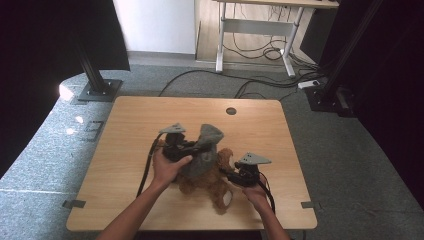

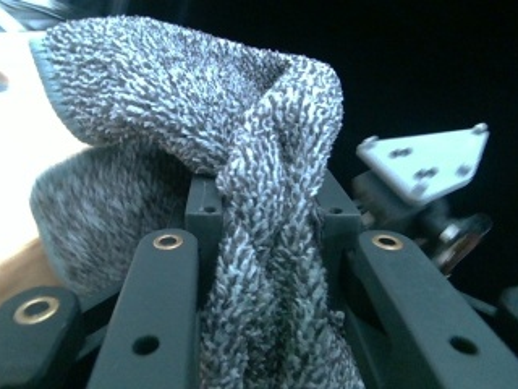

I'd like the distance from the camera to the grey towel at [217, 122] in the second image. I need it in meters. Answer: roughly 0.095 meters
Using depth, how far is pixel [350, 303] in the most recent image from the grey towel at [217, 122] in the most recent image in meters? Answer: roughly 0.056 meters
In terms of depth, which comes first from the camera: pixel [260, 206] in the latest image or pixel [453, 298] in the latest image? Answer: pixel [453, 298] in the latest image
